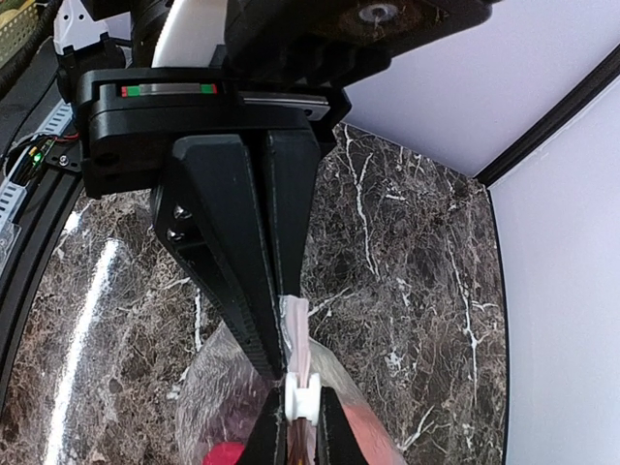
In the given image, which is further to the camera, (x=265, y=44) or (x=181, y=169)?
(x=181, y=169)

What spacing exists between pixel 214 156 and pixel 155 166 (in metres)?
0.023

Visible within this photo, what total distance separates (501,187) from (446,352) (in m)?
0.416

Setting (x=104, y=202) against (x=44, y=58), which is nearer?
(x=104, y=202)

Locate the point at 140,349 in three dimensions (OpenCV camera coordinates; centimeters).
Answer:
(-17.6, 12.7, 32.0)

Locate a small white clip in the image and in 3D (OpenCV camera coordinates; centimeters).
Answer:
(301, 392), at (0.0, 4.2, 8.0)

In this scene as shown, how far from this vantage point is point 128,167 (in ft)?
0.291

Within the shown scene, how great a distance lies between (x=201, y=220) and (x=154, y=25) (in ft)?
0.291

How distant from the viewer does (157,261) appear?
0.369m

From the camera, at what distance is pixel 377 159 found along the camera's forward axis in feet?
1.848

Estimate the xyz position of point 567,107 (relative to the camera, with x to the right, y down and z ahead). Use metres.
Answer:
(0.514, -0.243, 0.465)

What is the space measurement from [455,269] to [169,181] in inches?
20.55

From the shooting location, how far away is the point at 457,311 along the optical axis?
47.9 cm

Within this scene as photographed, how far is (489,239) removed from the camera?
1.902 feet

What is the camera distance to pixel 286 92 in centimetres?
10.9

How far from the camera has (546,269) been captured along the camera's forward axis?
0.477 metres

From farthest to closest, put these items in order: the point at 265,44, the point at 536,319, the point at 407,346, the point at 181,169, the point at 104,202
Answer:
the point at 536,319
the point at 407,346
the point at 104,202
the point at 181,169
the point at 265,44

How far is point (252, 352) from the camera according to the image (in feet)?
0.347

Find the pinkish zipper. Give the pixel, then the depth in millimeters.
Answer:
(295, 325), 94 millimeters
